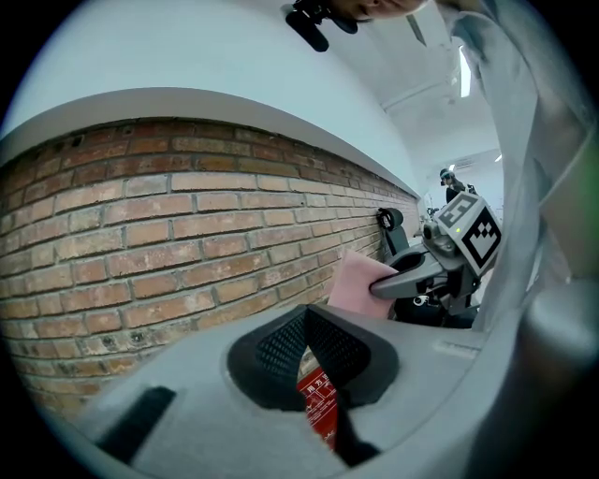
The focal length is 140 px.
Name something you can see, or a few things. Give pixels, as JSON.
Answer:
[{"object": "box", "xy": [318, 399]}]

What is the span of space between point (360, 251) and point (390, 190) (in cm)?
98.5

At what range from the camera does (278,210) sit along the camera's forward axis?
1.470ft

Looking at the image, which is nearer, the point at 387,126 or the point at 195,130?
the point at 195,130

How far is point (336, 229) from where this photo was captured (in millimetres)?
618

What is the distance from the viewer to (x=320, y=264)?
21.10 inches

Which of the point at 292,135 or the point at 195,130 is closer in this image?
the point at 195,130

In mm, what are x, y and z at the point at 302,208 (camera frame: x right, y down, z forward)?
(7, -115, 510)

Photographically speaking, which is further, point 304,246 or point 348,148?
point 348,148

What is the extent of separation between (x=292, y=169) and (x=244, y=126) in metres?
0.226

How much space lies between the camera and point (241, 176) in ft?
1.228

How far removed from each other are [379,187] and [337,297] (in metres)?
1.164

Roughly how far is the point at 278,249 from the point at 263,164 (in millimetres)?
283

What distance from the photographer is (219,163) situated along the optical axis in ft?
1.100

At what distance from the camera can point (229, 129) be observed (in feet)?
1.151

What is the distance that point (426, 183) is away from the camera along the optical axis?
101.44 inches

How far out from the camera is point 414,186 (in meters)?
1.778

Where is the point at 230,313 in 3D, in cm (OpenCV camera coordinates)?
(-18.3, 19.5, 32.1)
